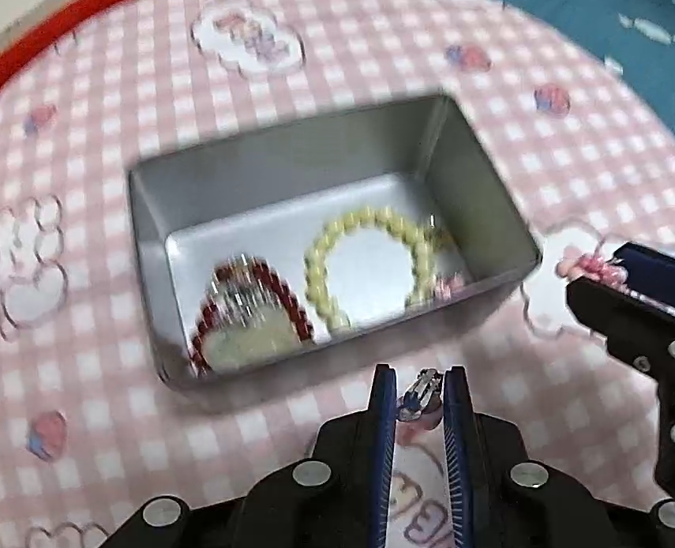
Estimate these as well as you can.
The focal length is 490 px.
<question>For this photo, is the surface at x=335, y=409 or the surface at x=244, y=45 closer to the camera?
a: the surface at x=244, y=45
b: the surface at x=335, y=409</question>
<answer>b</answer>
<question>If I'm looking through this camera, how far away is the surface at x=132, y=494?
a: 28.8 centimetres
b: 43.9 centimetres
c: 67.0 centimetres
d: 18.9 centimetres</question>
<answer>d</answer>
<question>Find the depth of the surface at x=628, y=108.
a: 187.7 centimetres
b: 55.5 centimetres
c: 30.2 centimetres
d: 102.1 centimetres</question>
<answer>c</answer>
<question>With the surface at x=647, y=260 as zero, what's the depth of the surface at x=369, y=379?
a: 4.3 centimetres
b: 7.6 centimetres
c: 13.6 centimetres</question>
<answer>b</answer>
